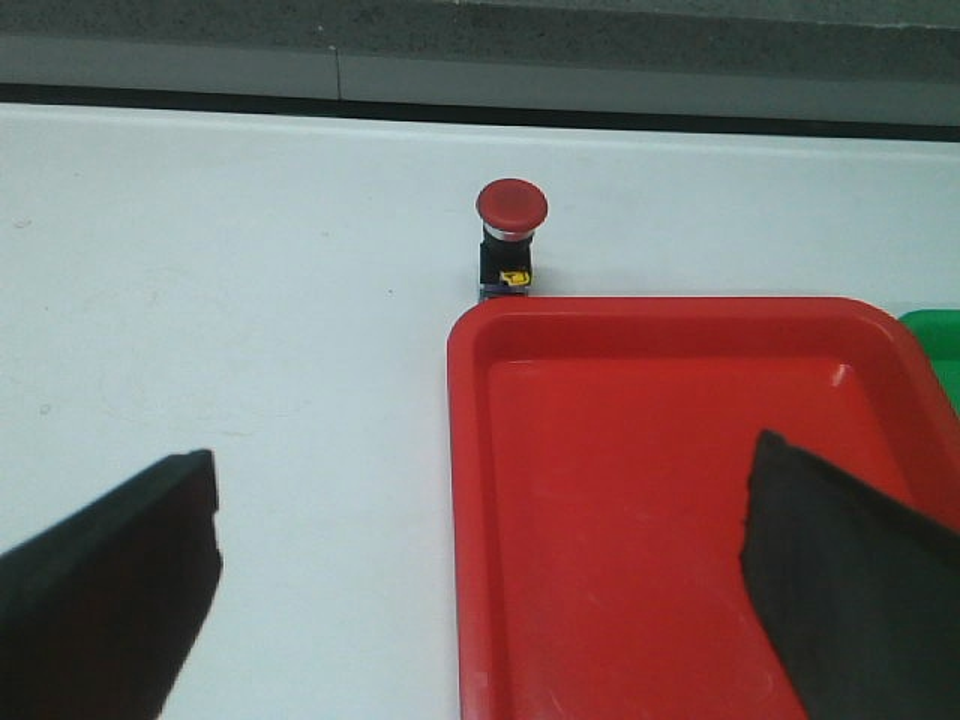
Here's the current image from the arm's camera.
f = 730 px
The red button: how wide in centimetres? Tell me briefly.
Somewhere near 4 cm.

